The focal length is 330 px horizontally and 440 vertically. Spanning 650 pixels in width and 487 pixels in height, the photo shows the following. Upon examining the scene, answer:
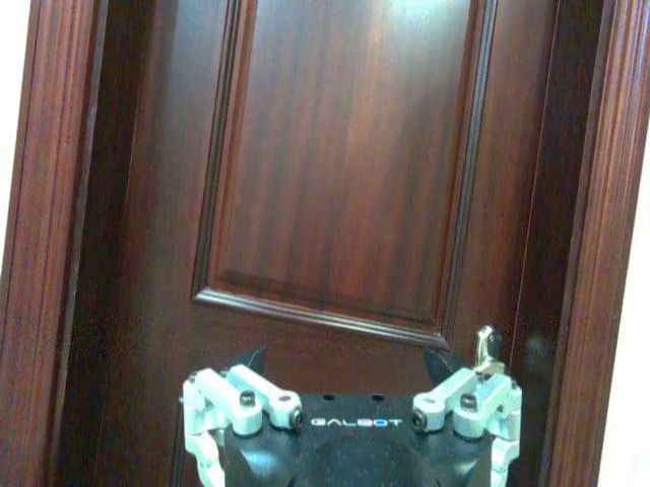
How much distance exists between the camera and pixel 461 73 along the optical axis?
583 millimetres

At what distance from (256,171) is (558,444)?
558 millimetres

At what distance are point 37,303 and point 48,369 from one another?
0.065m

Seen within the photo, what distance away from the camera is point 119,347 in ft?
1.724

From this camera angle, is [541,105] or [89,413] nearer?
[89,413]

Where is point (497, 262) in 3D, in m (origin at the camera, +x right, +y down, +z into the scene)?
(0.302, 0.019, 0.590)

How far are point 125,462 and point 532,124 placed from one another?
0.810 m

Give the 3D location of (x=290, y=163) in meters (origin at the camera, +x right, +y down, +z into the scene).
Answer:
(-0.060, -0.106, 0.560)

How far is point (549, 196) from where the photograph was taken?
1.815 ft

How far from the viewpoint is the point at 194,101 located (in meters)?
0.540

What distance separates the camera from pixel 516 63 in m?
0.588

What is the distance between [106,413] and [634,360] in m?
0.822

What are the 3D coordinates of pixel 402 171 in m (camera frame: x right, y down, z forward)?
(0.131, -0.099, 0.577)

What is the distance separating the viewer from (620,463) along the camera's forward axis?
51.3cm

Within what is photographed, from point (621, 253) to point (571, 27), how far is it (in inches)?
11.52

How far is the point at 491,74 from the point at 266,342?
523 millimetres

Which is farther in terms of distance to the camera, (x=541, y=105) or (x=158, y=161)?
(x=541, y=105)

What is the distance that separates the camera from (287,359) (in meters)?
0.558

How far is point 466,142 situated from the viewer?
1.921ft

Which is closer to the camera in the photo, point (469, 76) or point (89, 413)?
point (89, 413)

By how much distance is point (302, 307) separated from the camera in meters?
0.562
